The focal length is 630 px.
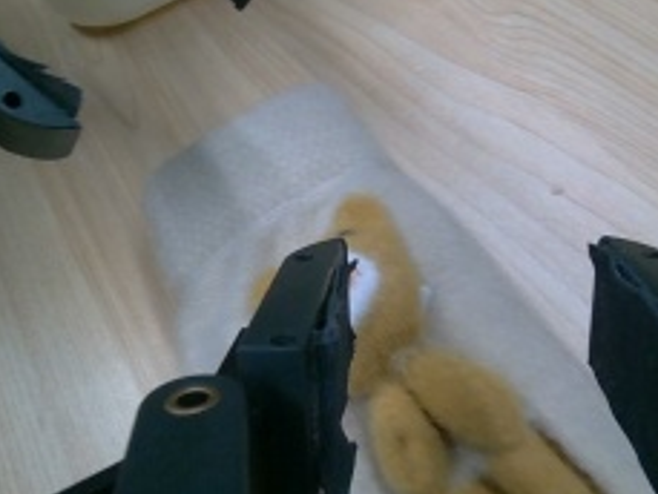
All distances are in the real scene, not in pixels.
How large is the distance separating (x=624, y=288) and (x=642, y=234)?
0.421ft

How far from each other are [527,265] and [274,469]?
144mm

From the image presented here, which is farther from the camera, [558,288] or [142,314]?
[142,314]

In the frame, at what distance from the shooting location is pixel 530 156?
8.63 inches

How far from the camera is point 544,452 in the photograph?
0.445 ft

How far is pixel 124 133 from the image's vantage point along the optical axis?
26.8 centimetres

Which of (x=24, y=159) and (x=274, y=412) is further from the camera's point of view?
(x=24, y=159)

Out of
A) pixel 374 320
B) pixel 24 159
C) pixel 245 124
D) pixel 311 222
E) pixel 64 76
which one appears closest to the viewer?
pixel 374 320

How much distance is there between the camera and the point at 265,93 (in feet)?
0.86

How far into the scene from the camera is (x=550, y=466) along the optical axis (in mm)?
133

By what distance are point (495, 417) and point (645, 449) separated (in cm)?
6.1

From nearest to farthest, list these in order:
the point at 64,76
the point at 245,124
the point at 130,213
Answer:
the point at 245,124
the point at 130,213
the point at 64,76

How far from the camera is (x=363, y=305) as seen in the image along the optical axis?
143 millimetres

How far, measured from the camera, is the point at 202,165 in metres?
0.20

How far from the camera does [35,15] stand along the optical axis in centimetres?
32.2

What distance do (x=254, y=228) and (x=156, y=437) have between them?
0.12 m

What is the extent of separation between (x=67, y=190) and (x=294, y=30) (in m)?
0.12

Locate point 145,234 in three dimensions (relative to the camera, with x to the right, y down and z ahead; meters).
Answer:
(-0.066, -0.005, 0.240)

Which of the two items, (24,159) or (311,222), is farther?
(24,159)

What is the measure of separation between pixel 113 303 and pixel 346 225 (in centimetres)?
10.3

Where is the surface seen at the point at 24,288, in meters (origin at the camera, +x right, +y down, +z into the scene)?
(-0.107, 0.015, 0.239)

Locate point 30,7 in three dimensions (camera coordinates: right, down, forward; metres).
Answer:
(-0.144, -0.117, 0.327)

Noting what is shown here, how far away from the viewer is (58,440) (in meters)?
0.20
